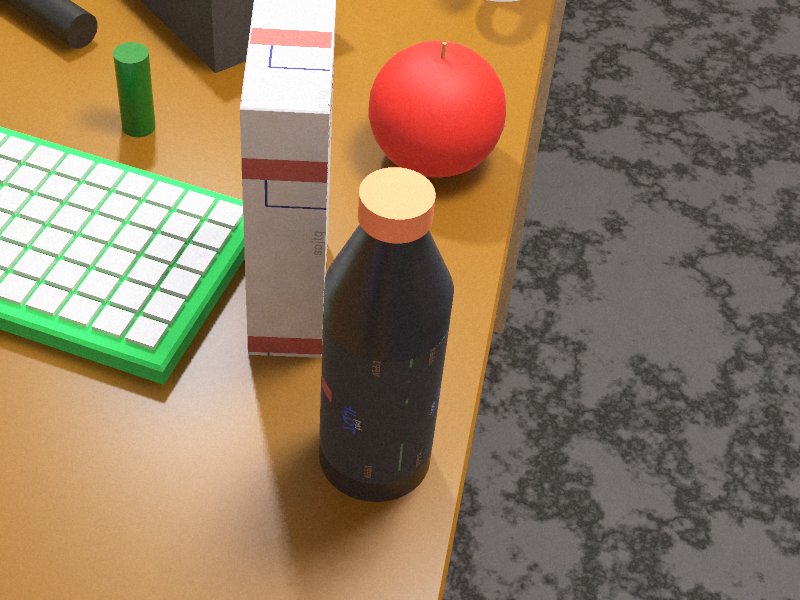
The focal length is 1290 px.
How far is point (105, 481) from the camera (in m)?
0.612
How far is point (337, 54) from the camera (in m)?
0.849
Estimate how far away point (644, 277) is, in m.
1.882
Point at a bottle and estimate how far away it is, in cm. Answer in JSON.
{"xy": [384, 342], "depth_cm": 52.9}
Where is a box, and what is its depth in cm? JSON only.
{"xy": [287, 173], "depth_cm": 57.7}
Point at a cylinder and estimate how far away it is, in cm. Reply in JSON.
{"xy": [134, 89], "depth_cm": 75.4}
